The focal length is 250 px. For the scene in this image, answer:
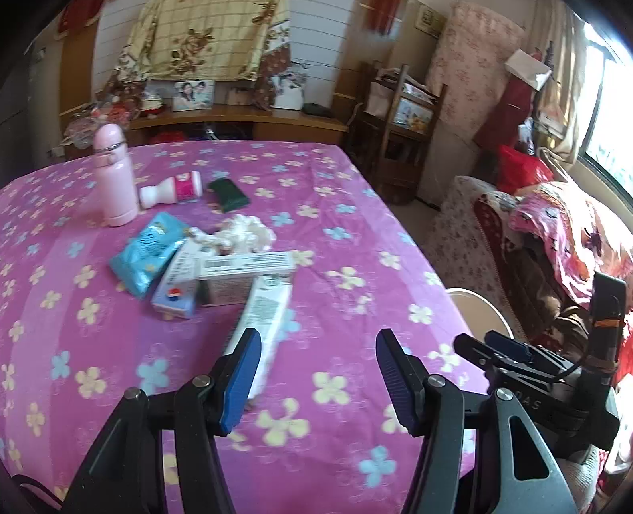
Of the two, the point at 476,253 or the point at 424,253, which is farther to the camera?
the point at 424,253

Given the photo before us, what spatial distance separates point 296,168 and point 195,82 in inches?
47.24

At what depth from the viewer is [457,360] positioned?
0.266m

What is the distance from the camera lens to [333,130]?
4.497ft

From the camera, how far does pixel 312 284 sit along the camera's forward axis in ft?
1.028

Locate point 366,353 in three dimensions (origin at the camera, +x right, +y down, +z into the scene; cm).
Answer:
(5.6, 10.7, 25.4)

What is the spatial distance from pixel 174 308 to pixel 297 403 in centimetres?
15.8

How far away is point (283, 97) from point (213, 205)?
1384mm

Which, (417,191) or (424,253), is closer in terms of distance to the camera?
(424,253)

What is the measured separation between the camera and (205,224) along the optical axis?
0.357 m

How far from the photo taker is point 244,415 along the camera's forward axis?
17.9 cm

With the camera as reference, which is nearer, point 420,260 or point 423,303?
point 423,303

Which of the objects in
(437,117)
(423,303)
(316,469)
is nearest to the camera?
(316,469)

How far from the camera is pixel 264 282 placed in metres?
0.233

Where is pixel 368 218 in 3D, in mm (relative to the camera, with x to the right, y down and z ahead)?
(100, -75, 467)

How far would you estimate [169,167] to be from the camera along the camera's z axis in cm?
48.4

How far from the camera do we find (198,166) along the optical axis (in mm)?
503

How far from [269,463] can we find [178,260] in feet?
0.804

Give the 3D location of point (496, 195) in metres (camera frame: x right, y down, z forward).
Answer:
(0.668, -0.241, 0.716)

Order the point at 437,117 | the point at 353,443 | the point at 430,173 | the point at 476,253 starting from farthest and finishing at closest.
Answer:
the point at 430,173, the point at 437,117, the point at 476,253, the point at 353,443

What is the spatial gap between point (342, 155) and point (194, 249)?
23.24 inches

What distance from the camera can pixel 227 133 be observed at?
1.329m

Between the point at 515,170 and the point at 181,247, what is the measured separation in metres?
1.235
